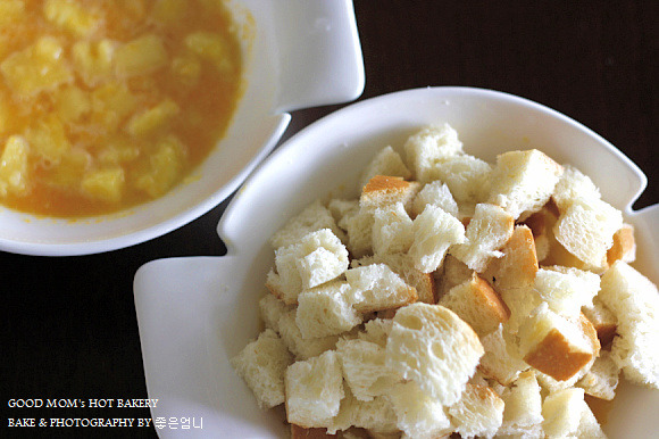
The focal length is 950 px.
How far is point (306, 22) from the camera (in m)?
0.32
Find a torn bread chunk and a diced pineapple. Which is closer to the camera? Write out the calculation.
Torn bread chunk: pixel (433, 349), depth ≈ 26.7 cm
Diced pineapple: pixel (163, 167), depth ≈ 32.3 cm
Compare the depths: 26.7 < 32.3
Closer: torn bread chunk
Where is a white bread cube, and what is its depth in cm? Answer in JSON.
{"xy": [633, 322], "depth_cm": 29.7}
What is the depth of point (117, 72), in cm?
33.3
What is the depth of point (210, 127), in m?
0.33
